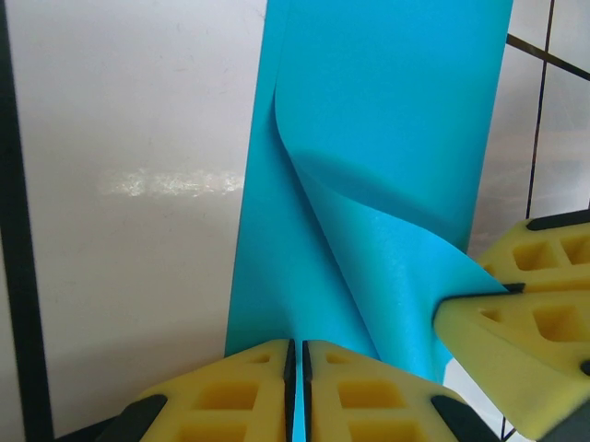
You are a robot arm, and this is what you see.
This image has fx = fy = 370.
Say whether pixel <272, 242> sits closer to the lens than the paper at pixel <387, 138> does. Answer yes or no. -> yes
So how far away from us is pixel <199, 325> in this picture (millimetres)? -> approx. 79 millimetres
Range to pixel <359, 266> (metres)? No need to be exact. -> approx. 0.09 metres
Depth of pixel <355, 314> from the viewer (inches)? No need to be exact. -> approx. 4 inches
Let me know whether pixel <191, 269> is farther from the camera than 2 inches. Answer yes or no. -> yes
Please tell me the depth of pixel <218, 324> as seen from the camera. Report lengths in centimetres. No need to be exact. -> approx. 8 centimetres
